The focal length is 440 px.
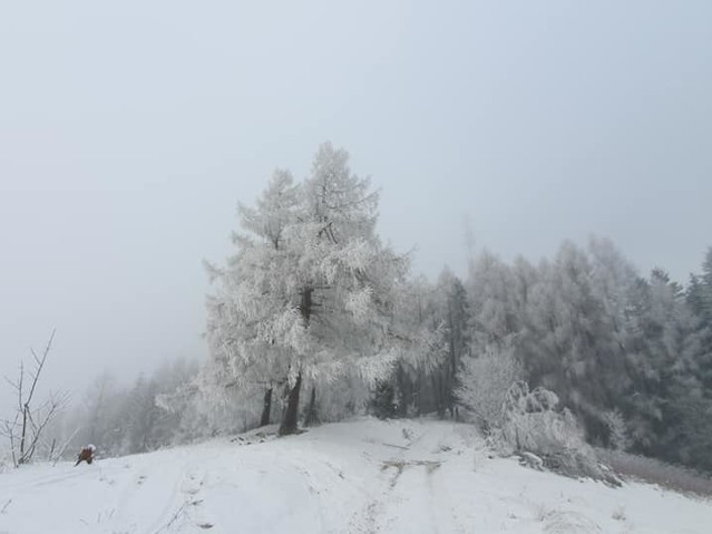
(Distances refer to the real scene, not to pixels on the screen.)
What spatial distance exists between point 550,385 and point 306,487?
32807 millimetres

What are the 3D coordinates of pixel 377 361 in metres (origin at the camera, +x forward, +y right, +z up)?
(13.32, 0.61, -2.84)

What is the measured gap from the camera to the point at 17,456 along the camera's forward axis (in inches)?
325

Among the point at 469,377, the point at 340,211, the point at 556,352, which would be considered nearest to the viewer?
the point at 340,211

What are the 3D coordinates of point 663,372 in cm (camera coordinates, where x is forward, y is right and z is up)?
(3475, 2313, -800)

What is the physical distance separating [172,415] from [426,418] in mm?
33609

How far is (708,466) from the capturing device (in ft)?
101

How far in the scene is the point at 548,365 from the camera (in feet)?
124

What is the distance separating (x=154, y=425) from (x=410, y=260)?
186 ft

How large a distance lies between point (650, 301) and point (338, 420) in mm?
30583

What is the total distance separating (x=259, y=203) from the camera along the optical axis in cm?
1732

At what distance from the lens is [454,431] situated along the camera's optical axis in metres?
23.8

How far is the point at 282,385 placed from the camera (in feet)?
55.9

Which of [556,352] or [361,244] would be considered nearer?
[361,244]

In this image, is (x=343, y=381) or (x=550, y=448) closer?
(x=550, y=448)

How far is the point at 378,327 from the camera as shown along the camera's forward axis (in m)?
16.1

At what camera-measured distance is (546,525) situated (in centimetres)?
714

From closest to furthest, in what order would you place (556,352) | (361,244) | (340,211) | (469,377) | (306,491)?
1. (306,491)
2. (361,244)
3. (340,211)
4. (469,377)
5. (556,352)

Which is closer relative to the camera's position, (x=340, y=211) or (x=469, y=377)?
(x=340, y=211)

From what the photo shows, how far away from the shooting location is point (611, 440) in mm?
32439

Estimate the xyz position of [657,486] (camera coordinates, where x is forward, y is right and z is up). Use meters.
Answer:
(12.77, 8.36, -6.10)

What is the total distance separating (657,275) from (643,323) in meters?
6.34

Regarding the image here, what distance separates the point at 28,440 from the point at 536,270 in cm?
4351
